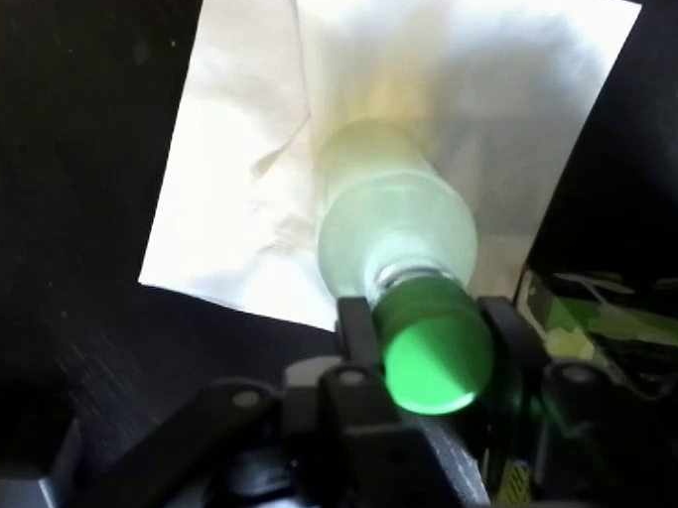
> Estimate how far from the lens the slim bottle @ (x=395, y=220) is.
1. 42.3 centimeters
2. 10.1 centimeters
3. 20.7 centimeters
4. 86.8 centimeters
3. 20.7 centimeters
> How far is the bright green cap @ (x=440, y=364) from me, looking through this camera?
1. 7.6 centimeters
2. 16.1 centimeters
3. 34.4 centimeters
2. 16.1 centimeters
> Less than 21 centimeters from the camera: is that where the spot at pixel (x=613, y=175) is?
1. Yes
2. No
2. No
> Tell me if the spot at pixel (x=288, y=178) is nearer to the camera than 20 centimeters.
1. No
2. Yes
1. No
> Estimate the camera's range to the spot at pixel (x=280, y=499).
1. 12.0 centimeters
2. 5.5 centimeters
1. 12.0 centimeters
